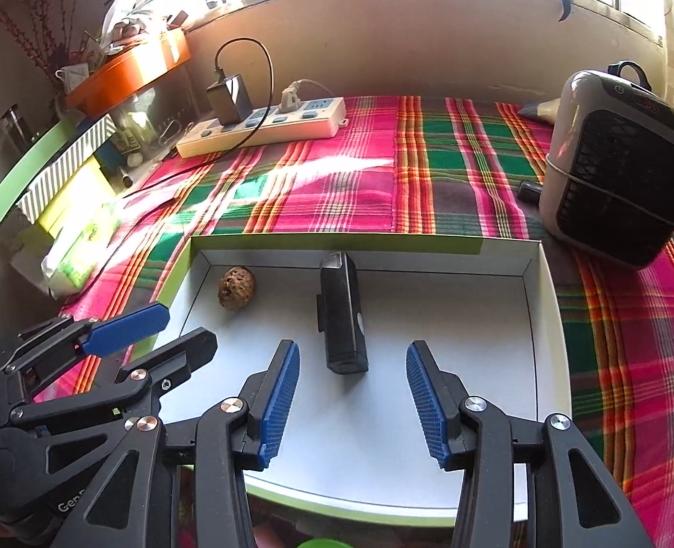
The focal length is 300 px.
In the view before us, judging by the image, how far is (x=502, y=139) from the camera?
27.3 cm

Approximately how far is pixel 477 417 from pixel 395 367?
3.43 inches

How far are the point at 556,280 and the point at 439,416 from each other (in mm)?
156

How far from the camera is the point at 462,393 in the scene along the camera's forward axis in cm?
8.1

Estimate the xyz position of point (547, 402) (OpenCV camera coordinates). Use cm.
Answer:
(10.6, 6.6, 11.1)

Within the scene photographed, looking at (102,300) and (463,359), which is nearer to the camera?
(463,359)

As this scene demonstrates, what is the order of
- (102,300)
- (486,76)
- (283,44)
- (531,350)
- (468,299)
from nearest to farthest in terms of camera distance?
(531,350), (468,299), (102,300), (486,76), (283,44)

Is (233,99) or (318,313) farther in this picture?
(233,99)

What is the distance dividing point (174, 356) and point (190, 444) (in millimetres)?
59

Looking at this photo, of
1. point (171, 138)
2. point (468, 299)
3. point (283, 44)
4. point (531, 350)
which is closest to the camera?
point (531, 350)

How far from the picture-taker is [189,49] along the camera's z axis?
405 mm

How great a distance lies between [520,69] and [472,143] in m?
0.234

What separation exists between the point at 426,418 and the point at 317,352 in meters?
0.094

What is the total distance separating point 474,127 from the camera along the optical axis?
297 millimetres

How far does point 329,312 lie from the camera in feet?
0.505

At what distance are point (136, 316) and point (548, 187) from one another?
274mm

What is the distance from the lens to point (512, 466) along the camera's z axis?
49 mm

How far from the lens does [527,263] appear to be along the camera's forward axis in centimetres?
15.8

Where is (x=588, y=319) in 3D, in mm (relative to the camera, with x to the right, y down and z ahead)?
(165, 30, 140)

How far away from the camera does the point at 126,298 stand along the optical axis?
0.234 metres

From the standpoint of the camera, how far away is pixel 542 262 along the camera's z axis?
13.8 cm

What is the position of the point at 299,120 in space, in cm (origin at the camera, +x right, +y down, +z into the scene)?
(-4.6, -18.1, 31.5)

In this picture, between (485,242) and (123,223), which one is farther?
(123,223)
